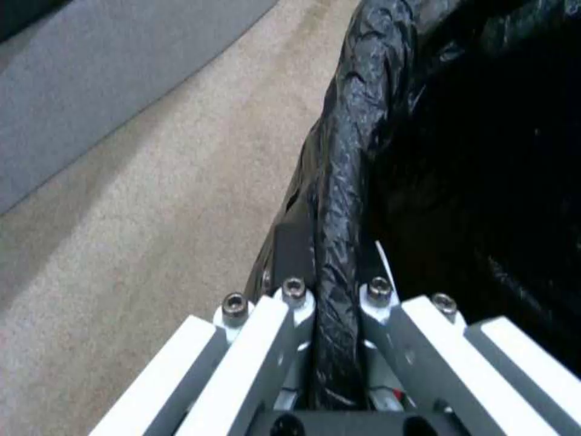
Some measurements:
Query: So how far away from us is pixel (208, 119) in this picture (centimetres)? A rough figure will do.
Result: 57 centimetres
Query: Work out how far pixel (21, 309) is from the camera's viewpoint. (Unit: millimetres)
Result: 389 millimetres
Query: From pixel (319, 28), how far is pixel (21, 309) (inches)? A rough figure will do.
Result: 28 inches
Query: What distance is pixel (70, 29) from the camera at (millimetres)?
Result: 386 millimetres
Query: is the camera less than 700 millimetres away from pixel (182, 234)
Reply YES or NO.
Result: YES
